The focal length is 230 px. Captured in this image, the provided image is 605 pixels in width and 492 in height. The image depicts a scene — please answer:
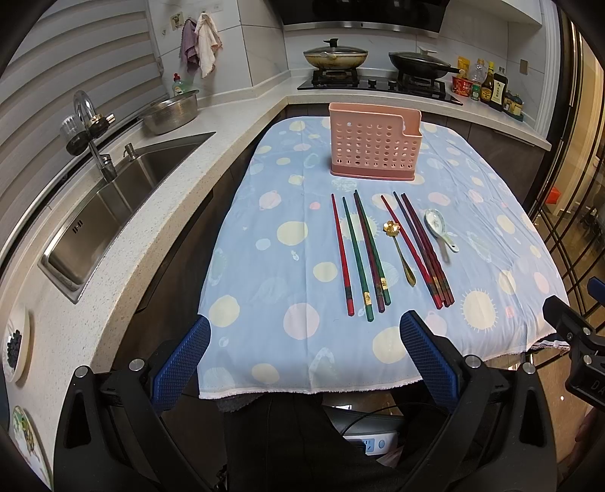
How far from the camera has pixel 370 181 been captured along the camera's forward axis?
1.491 feet

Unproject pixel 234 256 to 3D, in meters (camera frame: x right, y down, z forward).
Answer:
(-0.109, 0.016, 0.358)

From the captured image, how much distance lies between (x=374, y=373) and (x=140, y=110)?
47.46 inches

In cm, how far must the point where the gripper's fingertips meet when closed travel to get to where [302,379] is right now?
16.9

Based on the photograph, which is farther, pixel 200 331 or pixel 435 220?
pixel 435 220

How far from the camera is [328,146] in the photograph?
0.566 metres

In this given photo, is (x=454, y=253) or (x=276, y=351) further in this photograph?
(x=454, y=253)

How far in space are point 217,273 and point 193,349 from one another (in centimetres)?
26.6

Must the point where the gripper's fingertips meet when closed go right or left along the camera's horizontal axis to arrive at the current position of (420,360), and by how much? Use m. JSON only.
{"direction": "right", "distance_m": 0.053}

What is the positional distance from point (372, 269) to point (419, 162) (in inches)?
13.94

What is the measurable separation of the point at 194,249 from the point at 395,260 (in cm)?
36.4

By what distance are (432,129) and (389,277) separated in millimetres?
625

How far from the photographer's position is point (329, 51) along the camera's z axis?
78.8 centimetres

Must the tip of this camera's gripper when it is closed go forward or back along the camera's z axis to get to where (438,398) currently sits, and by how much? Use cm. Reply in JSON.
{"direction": "back", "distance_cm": 6.7}

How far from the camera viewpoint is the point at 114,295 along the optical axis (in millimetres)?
247

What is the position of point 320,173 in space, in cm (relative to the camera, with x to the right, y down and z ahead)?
(3.6, -15.3, 48.1)

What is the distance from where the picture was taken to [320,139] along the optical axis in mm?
600

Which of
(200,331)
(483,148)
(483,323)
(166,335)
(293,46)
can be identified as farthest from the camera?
(293,46)

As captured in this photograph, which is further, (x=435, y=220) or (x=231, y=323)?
(x=435, y=220)

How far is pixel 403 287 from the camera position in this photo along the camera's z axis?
29.5 cm

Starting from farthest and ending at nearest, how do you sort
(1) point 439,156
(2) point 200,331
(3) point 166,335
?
1. (1) point 439,156
2. (3) point 166,335
3. (2) point 200,331

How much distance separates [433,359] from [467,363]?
0.051 ft

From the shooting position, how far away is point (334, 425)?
1.213 feet

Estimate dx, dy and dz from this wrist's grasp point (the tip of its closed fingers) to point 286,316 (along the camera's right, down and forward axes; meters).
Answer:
(-0.022, 0.055, 0.156)

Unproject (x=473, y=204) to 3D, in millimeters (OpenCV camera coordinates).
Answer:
(356, -86, 386)

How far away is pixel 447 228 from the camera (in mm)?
355

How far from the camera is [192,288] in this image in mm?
428
